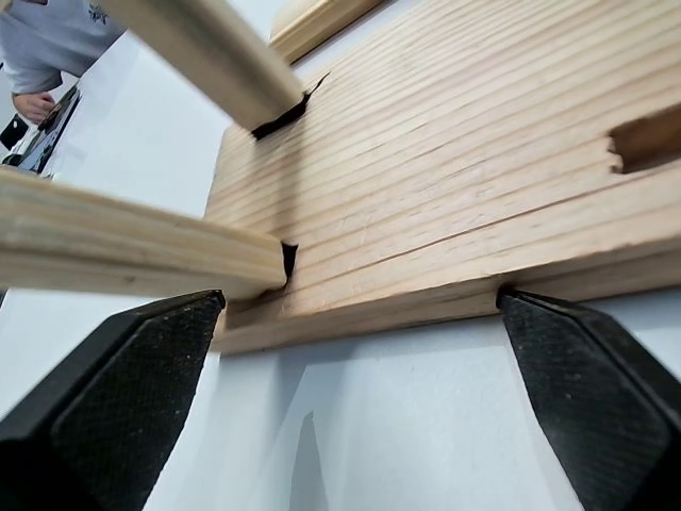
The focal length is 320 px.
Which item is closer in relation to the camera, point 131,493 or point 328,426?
point 131,493

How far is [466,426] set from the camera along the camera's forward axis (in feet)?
0.313

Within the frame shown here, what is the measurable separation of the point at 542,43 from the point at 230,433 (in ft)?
0.623

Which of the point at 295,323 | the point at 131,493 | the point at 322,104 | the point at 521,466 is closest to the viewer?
the point at 131,493

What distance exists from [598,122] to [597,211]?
0.091ft

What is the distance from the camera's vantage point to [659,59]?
0.084 metres

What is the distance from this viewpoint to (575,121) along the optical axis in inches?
3.48

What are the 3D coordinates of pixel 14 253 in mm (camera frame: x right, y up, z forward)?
(-75, 5, 72)

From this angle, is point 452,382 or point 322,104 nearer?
point 452,382

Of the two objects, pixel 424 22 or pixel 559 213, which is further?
pixel 424 22

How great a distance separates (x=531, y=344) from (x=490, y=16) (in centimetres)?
12.6

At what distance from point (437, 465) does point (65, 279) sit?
0.376ft

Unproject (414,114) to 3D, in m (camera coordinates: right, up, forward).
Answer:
(0.025, 0.061, 0.122)

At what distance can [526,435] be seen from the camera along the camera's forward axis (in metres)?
0.087

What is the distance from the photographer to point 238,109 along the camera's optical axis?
0.538 ft

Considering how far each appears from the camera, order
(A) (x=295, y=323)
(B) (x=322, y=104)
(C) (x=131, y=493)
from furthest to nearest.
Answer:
(B) (x=322, y=104)
(A) (x=295, y=323)
(C) (x=131, y=493)

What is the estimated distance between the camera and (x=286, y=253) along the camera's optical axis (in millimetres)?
126

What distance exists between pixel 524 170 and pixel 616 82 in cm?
3.4

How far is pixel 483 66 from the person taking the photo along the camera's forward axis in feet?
0.376

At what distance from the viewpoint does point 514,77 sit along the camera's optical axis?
0.106 m

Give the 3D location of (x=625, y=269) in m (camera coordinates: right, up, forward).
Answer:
(0.066, 0.002, 0.077)

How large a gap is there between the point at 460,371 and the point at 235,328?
0.279ft

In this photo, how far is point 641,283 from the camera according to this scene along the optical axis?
0.267 feet
